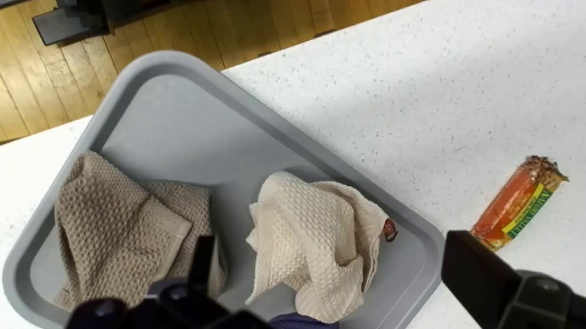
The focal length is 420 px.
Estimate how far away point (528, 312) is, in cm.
9.2
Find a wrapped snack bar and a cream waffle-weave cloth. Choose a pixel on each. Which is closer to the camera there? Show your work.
Wrapped snack bar: pixel (519, 201), depth ≈ 47.1 cm
Cream waffle-weave cloth: pixel (311, 241), depth ≈ 36.3 cm
Depths: 36.3 < 47.1
Closer to the camera: cream waffle-weave cloth
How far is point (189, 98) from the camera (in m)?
0.397
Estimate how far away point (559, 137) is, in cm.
48.5
